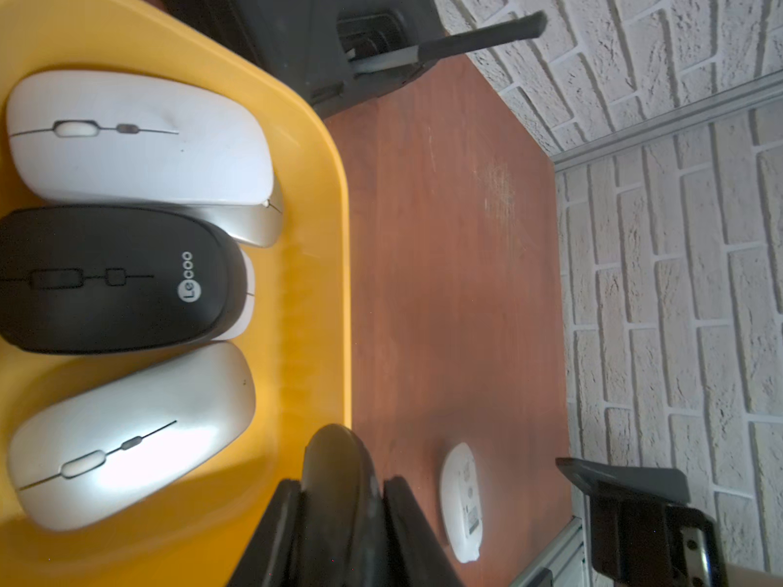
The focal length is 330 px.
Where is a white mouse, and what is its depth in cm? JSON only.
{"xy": [102, 449], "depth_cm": 14.5}
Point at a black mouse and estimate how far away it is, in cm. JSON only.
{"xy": [95, 278], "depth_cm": 12.7}
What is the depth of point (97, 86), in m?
0.139
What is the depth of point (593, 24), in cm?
47.7
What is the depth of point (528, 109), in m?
0.635
